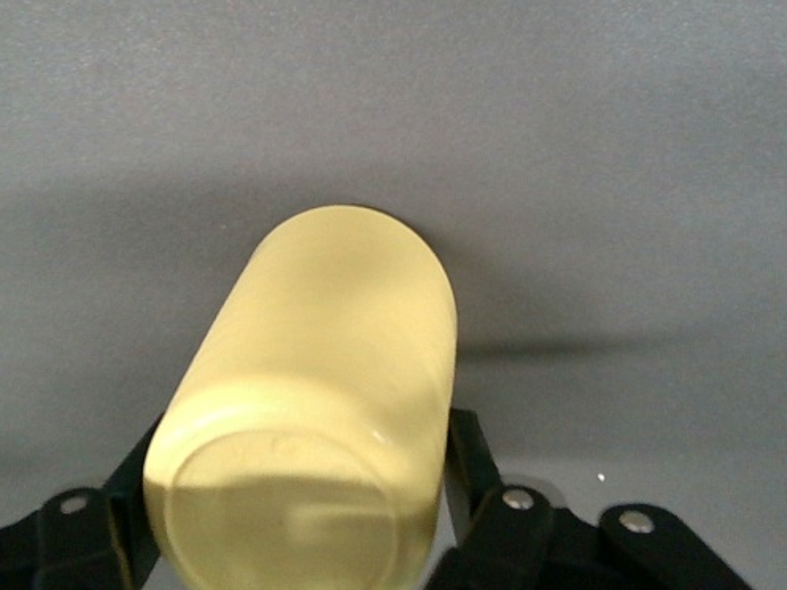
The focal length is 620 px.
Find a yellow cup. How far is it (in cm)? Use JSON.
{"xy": [293, 474], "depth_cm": 11.0}
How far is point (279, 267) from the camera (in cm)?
15.3
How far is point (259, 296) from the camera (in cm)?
14.1
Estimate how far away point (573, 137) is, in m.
0.169
